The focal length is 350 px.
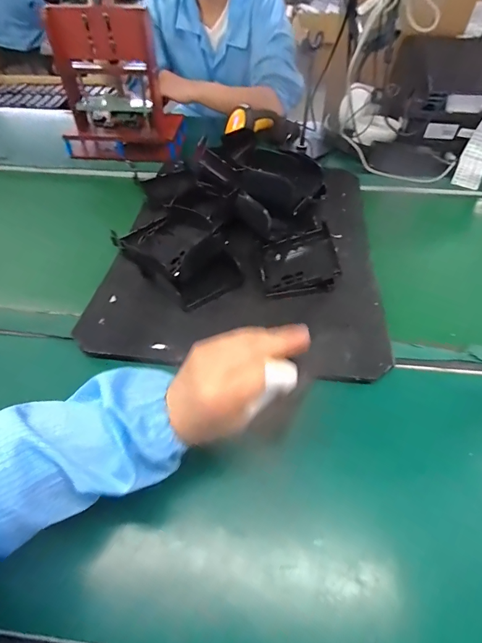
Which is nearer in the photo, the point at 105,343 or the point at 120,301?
the point at 105,343

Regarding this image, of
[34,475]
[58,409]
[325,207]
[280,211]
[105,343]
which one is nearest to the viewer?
[34,475]

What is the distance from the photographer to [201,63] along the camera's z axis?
1.001 metres

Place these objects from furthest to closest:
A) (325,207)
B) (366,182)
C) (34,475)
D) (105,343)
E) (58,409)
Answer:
(366,182)
(325,207)
(105,343)
(58,409)
(34,475)

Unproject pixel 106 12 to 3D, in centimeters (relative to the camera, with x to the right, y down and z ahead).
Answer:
(-25.6, -58.9, 67.3)

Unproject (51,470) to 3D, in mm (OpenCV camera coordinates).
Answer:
(-146, 115, 272)

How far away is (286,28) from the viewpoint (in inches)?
34.29

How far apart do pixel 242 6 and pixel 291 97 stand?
0.255m

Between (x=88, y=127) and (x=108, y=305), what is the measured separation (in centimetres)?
53.9

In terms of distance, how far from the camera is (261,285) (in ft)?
1.835

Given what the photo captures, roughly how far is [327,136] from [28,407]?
86.7 cm

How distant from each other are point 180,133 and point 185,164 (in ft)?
0.603

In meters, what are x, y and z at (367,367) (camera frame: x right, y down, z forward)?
(0.159, 0.058, 0.443)

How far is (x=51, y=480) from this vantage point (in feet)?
0.900

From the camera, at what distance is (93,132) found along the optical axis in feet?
2.707

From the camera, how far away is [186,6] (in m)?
0.935

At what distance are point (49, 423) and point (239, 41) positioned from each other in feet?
3.489

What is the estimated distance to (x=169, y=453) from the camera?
29.5 centimetres

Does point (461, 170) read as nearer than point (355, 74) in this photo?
Yes

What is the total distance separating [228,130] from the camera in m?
0.805

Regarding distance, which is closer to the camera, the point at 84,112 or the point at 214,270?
the point at 214,270

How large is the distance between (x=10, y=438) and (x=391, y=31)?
3.000 feet

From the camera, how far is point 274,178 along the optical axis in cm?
57.9
